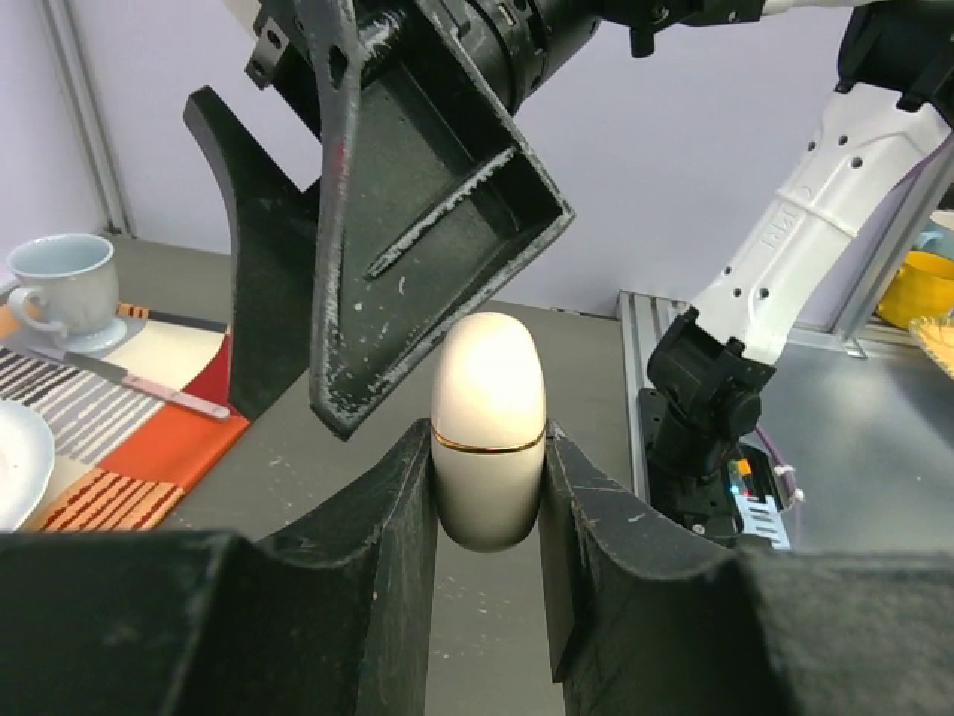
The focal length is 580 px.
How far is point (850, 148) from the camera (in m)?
0.381
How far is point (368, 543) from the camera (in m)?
0.074
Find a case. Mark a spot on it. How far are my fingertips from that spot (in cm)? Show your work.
Where the fingertips would meet: pixel (488, 434), depth ≈ 14.9 cm
Case: pixel (488, 427), depth ≈ 10.5 cm
Forward = object depth - fingertip depth = 10.5 - 14.9 = -4.4 cm
Right of the fingertips ≈ 0.0 cm
Down from the fingertips ≈ -0.7 cm
Straight-line distance = sqrt(forward^2 + right^2 + down^2) = sqrt((-4.4)^2 + 0.0^2 + (-0.7)^2) = 4.5 cm
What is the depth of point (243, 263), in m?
0.215
